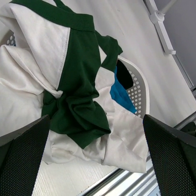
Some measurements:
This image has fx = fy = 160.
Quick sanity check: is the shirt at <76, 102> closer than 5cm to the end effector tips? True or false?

false

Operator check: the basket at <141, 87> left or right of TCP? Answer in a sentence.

In this image, the basket at <141, 87> sits on the gripper's right.

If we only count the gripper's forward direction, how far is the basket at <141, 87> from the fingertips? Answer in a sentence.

The approach-axis offset between the TCP and the basket at <141, 87> is 20.7cm.

